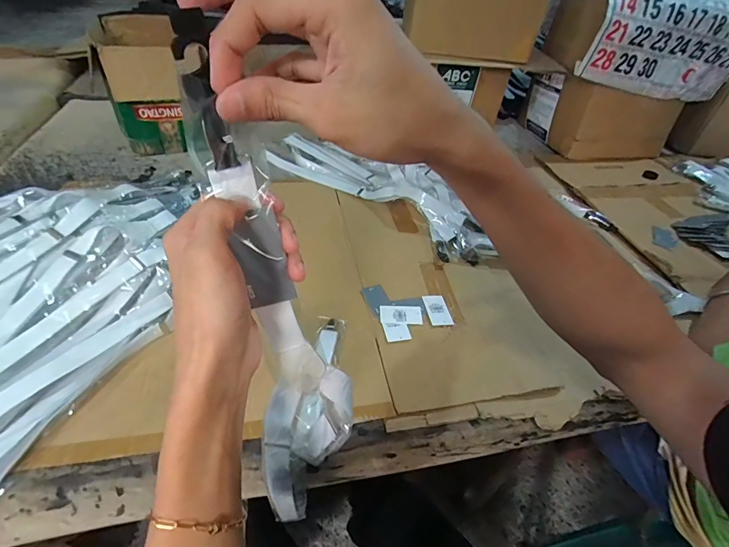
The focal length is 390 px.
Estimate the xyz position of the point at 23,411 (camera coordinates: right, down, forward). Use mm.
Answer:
(-410, 166, 463)

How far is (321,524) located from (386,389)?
0.787 metres

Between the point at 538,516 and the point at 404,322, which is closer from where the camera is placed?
the point at 404,322

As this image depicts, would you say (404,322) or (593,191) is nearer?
(404,322)

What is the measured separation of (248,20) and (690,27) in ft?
4.273

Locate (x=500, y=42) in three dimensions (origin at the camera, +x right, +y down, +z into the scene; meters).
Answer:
(0.369, -0.623, 1.042)

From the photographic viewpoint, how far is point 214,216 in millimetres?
208

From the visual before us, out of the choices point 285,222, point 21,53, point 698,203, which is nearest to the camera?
point 285,222

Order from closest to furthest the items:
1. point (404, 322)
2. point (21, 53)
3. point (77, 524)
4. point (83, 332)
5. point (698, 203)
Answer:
point (77, 524), point (83, 332), point (404, 322), point (698, 203), point (21, 53)

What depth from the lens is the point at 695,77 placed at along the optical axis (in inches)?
44.08

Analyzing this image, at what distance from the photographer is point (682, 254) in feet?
2.891

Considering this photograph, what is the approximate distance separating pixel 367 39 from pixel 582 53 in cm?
109.1

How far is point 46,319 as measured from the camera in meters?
0.522

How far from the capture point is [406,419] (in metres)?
0.529

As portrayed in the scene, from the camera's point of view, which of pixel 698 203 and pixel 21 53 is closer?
pixel 698 203

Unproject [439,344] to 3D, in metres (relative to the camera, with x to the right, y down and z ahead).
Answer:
(0.122, 0.115, 0.629)

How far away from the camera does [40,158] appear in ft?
3.111

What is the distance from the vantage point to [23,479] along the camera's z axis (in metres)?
0.429

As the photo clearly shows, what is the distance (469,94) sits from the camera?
1166 mm

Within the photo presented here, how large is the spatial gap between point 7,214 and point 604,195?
4.453 ft

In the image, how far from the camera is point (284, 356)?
306 mm

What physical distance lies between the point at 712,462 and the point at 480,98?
114.5cm

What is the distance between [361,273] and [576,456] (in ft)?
3.851
